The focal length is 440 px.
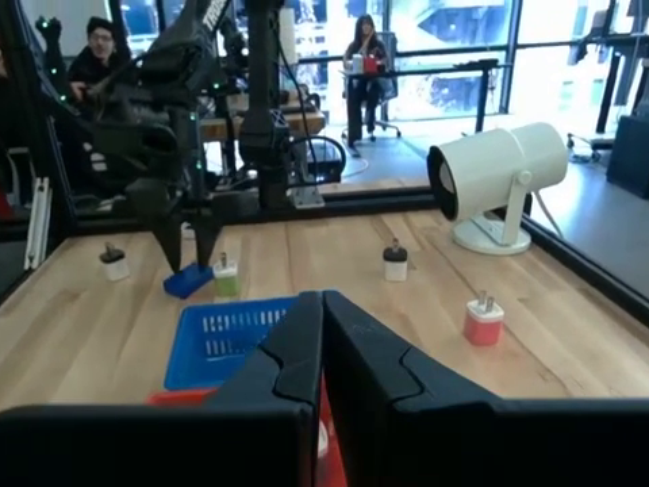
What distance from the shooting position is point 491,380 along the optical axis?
40.7 cm

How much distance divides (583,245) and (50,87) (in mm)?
2630

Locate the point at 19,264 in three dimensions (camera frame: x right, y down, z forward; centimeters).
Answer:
(-46.3, 3.2, 62.8)

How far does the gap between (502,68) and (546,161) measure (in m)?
4.017

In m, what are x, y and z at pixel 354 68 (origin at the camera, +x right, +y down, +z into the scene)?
(0.252, -1.494, 3.770)

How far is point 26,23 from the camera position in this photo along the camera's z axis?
59.0 centimetres

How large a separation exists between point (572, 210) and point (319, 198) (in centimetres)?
269.9

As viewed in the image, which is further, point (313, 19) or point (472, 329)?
point (313, 19)

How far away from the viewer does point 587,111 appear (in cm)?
402.0

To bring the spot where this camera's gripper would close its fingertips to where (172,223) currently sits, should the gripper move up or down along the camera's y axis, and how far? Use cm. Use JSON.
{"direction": "up", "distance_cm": 4.2}

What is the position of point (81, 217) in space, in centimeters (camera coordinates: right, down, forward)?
(-42.3, -4.6, 73.2)

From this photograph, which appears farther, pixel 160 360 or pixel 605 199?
pixel 605 199

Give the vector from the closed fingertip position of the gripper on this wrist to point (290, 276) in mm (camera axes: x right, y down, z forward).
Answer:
(-48, 26, 472)

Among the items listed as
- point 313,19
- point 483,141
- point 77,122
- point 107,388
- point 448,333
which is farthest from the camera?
point 313,19

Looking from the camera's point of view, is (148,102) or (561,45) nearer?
(148,102)

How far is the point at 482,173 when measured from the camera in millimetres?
579

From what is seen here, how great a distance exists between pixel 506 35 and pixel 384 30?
3.561 feet

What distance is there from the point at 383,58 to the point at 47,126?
356.6 centimetres

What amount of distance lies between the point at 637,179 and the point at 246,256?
10.697 ft

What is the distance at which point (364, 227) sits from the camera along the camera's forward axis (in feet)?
2.342

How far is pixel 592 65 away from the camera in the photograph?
12.585 feet

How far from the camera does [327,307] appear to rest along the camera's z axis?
95 millimetres

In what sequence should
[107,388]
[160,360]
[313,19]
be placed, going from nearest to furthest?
[107,388], [160,360], [313,19]

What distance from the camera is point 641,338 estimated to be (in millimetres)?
458

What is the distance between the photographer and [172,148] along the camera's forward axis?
478mm

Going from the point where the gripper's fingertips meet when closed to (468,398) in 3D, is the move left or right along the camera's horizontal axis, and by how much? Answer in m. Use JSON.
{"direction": "right", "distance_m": 0.018}

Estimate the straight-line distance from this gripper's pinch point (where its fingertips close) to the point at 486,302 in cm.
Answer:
38.0
